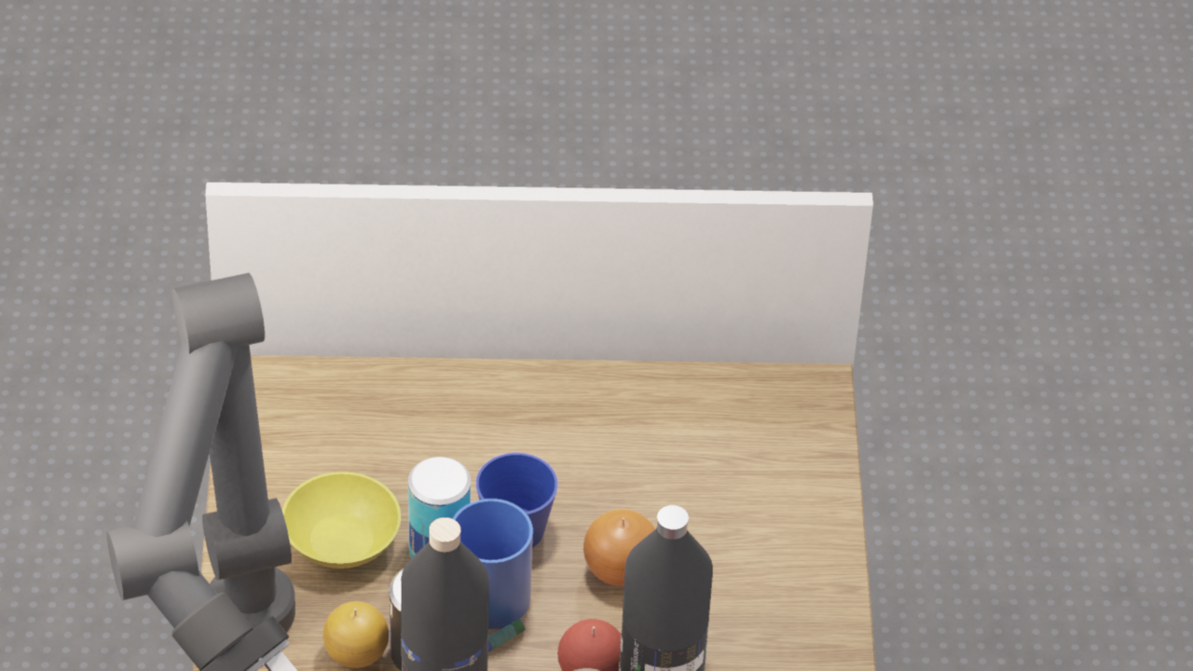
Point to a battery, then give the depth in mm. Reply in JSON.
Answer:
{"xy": [505, 634], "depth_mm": 3811}

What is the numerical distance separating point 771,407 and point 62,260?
1727 mm

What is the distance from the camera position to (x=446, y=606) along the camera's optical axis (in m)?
3.54

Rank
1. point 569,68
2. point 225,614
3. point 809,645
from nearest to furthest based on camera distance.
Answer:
1. point 225,614
2. point 809,645
3. point 569,68

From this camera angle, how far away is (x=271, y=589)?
3.79 m

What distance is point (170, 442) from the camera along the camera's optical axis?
11.713 ft

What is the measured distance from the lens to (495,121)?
5.69 meters

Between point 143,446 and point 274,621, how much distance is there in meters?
1.66

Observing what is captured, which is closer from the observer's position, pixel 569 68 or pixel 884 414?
pixel 884 414

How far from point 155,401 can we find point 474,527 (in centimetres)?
152.3

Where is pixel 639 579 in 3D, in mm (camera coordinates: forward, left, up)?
(3572, -43, -241)

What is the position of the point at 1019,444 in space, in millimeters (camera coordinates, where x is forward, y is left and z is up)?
(5259, -616, -158)

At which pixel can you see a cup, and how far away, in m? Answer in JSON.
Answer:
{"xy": [521, 486], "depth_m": 3.924}

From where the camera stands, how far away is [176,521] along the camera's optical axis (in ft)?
11.72

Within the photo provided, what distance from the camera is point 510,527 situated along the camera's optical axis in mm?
3833

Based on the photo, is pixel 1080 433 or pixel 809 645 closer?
pixel 809 645

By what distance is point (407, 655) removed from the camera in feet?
11.89

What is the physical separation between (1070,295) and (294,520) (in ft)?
6.24

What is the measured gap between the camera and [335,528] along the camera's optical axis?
12.844ft
